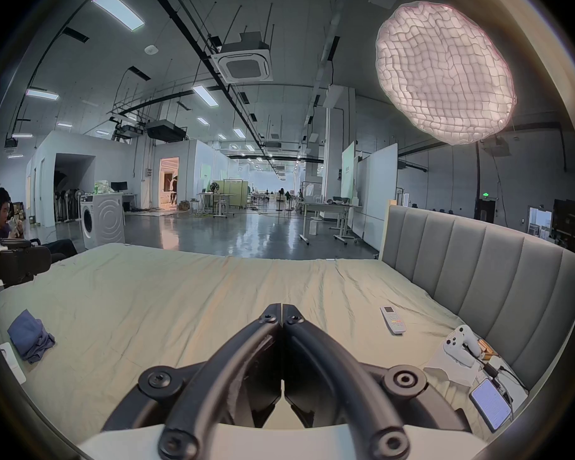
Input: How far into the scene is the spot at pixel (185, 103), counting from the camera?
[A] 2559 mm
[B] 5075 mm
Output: B
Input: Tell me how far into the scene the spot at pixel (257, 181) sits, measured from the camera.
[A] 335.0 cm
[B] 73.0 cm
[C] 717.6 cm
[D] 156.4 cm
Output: C
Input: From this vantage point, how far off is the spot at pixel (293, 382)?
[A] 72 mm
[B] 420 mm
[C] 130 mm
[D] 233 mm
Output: A
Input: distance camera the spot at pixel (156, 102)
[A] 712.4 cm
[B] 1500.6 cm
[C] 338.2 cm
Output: C
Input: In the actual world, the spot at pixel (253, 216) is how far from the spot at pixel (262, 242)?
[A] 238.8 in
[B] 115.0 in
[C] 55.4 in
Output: B
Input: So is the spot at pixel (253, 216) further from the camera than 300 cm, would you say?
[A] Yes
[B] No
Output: A
